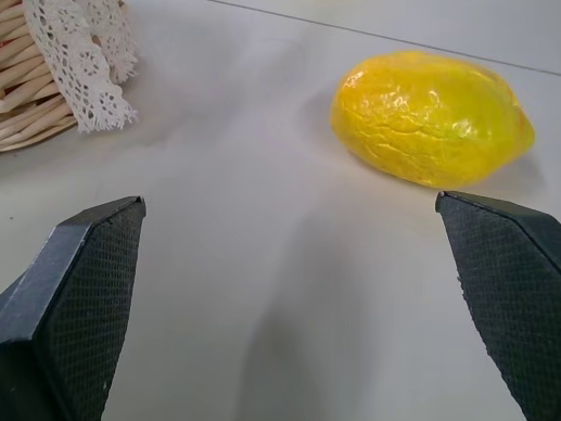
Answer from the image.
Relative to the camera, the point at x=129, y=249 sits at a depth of 89 mm.
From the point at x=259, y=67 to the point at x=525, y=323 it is 220 mm.
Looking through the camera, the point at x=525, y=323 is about 74 mm away.
